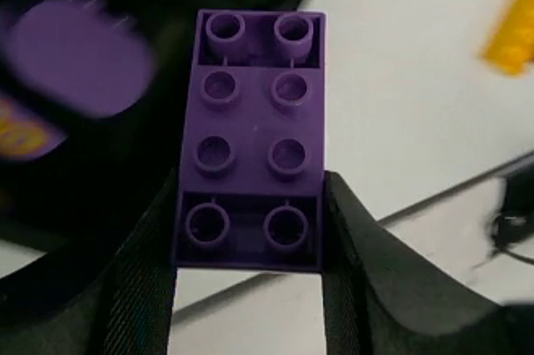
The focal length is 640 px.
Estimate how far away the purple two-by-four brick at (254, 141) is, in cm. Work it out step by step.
Physical span ≈ 3.0 cm
Opposite edges: (184, 139), (324, 143)
Span in the image = √((324 − 184)² + (143 − 139)²) = 140 px
Distance from the camera = focal length × physical span ÷ span in the image = 640 × 3.0 ÷ 140 = 13.7 cm
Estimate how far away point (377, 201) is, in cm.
46.6
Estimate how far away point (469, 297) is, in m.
0.078
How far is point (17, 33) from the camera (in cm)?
23.8
